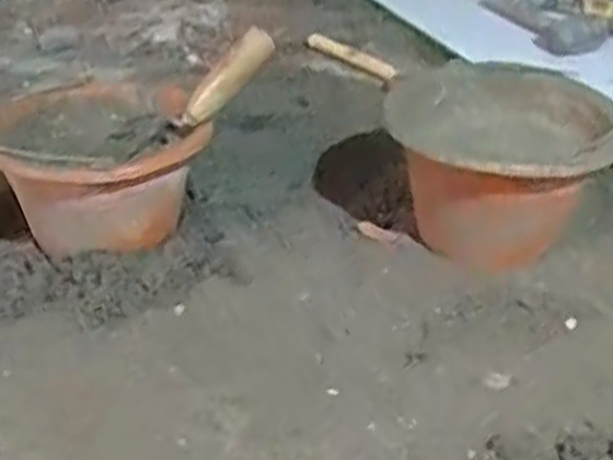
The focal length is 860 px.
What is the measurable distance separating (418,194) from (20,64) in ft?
3.074

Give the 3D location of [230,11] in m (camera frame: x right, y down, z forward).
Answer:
(-0.146, -0.418, 1.642)

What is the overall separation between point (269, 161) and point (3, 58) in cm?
71.7

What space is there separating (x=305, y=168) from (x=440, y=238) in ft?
0.866

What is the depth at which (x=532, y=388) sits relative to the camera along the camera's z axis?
818mm

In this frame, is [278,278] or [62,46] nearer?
[278,278]

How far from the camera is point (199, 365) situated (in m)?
0.841

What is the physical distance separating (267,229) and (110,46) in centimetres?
79.1

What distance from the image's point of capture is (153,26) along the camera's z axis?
5.679 ft

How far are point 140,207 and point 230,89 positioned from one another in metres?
0.159

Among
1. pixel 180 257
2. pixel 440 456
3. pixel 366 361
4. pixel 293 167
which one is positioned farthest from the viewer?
pixel 293 167

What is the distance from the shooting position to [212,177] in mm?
1148

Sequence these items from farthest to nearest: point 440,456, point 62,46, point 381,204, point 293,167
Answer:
point 62,46
point 293,167
point 381,204
point 440,456

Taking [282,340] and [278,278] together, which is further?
[278,278]

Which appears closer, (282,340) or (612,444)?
(612,444)

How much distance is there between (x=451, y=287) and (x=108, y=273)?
0.369m

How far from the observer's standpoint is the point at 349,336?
2.923 feet

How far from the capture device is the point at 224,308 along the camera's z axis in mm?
910

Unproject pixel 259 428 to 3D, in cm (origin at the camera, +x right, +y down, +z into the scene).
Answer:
(-4.2, 18.1, 78.4)

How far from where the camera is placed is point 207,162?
1.161m

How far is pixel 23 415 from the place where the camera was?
0.786 m

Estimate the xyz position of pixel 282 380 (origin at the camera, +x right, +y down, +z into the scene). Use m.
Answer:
(-0.023, 0.146, 0.831)

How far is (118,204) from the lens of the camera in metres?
0.896
